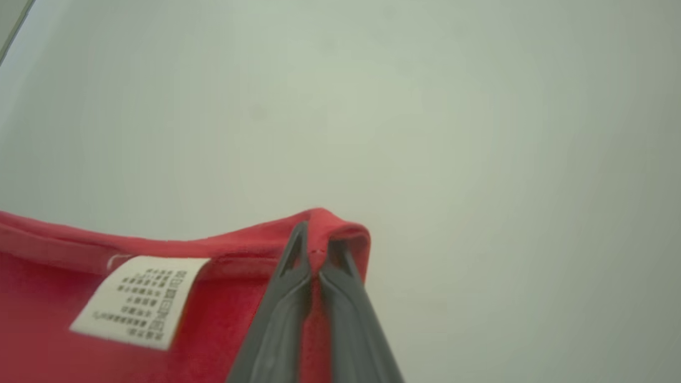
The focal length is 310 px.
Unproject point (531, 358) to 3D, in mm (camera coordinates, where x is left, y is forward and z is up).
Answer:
(-315, 480, -275)

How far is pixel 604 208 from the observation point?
515mm

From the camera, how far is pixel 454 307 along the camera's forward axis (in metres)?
0.527

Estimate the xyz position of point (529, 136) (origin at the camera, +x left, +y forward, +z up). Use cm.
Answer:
(-33.6, 56.2, 9.7)

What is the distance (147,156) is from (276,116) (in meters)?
0.306

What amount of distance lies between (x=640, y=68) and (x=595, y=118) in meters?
0.121

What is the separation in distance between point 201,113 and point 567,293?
787 mm

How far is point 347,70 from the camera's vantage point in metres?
0.656

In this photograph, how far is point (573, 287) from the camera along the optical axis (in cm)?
49.5

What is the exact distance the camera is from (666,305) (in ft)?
1.469

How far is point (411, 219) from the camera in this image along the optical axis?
569 millimetres

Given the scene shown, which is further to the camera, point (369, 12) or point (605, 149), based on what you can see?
point (369, 12)

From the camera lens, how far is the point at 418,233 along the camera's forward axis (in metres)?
0.563

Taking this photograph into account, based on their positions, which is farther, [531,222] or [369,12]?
[369,12]

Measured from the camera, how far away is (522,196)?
21.59 inches

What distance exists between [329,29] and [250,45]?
18.1cm

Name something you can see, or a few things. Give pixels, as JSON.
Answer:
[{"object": "care label", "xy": [138, 301]}]
